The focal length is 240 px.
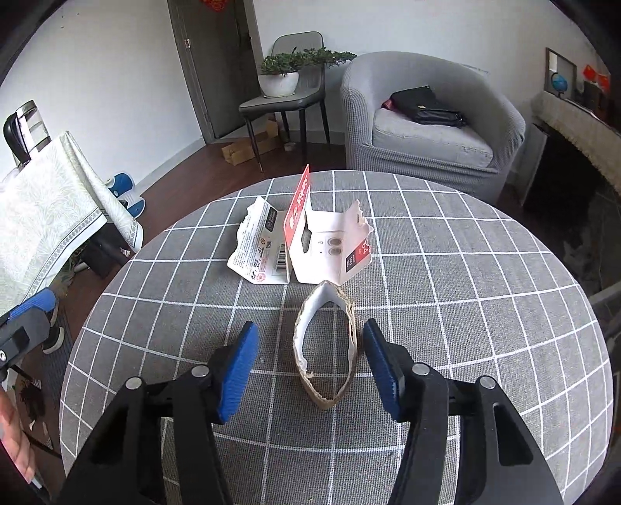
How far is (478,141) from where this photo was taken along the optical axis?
0.654m

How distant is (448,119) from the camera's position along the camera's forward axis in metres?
0.736

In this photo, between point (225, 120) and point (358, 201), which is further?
point (225, 120)

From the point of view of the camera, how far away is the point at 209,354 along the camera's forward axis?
0.419 feet

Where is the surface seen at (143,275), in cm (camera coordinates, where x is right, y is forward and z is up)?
(-15.1, 17.7, -1.2)

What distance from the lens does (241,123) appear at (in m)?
2.202

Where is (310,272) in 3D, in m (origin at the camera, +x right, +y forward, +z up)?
(0.000, 0.153, -0.007)

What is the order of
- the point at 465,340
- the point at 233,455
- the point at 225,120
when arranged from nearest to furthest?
1. the point at 233,455
2. the point at 465,340
3. the point at 225,120

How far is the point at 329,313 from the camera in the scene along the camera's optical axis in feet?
0.453

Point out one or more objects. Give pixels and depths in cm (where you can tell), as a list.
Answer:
- round table [485,272]: 14.0 cm
- torn white carton [303,249]
- potted plant [287,74]: 93.7 cm
- grey armchair [427,128]: 72.1 cm
- squashed cardboard ring [330,350]

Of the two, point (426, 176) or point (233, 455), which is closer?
point (233, 455)

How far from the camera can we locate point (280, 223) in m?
0.193

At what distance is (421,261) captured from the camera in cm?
15.4

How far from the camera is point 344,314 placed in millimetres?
137

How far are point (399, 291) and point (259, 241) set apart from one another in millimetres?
105

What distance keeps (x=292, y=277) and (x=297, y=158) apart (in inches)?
55.91

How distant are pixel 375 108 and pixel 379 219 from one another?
0.946m

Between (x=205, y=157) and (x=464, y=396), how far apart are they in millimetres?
2124
